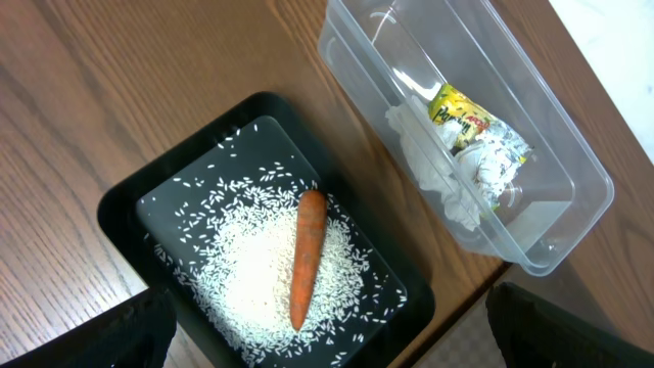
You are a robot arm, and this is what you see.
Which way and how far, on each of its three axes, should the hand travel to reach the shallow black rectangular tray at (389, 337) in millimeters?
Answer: For the jaws to reach the shallow black rectangular tray, they need to travel 62 millimetres to the right, 214 millimetres down and 162 millimetres forward.
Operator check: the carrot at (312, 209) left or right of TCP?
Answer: To line up with the carrot, the gripper must shift left.
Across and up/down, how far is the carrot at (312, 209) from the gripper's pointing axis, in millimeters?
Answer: To center the carrot at (312, 209) on the tool axis, the gripper moves 15 millimetres to the left and 85 millimetres down.
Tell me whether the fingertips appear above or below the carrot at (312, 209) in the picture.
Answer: The fingertips appear below the carrot at (312, 209) in the picture.
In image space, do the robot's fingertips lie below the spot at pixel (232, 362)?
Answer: No.
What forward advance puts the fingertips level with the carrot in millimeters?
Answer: For the fingertips to be even with the carrot, the arm must advance 198 millimetres.
